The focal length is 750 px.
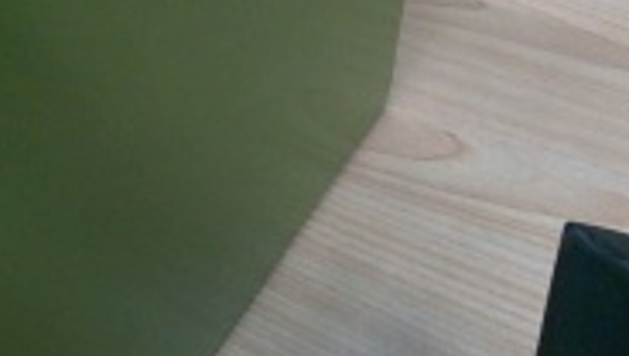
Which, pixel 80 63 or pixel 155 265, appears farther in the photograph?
pixel 155 265

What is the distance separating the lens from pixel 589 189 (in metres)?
0.209

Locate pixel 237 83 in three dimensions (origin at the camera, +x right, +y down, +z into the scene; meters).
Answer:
(-0.013, -0.015, 0.123)

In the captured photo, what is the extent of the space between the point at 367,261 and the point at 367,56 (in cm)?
5.0

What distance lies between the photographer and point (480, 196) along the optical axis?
20.6cm

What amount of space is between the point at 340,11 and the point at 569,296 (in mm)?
82

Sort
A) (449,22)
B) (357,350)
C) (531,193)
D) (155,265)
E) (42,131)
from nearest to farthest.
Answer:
1. (42,131)
2. (155,265)
3. (357,350)
4. (531,193)
5. (449,22)

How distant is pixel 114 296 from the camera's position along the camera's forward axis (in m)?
0.111

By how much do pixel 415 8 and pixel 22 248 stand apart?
19.6 centimetres

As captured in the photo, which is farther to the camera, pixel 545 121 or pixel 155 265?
pixel 545 121

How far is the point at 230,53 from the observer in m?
0.117

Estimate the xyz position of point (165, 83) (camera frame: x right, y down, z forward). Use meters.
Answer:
(-0.021, -0.013, 0.102)

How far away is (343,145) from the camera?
0.200 metres

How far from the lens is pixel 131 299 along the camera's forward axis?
0.385 feet

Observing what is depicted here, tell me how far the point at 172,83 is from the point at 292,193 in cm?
7.5

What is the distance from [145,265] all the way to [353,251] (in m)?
0.084

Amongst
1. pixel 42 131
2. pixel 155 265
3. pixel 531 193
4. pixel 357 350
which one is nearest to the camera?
pixel 42 131

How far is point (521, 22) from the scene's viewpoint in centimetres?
25.4

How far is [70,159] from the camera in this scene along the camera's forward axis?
86 mm

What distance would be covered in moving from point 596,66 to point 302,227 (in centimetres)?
10.6

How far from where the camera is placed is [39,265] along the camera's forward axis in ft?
0.290

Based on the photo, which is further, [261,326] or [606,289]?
[261,326]

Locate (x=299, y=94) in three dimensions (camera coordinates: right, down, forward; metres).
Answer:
(-0.004, -0.017, 0.153)
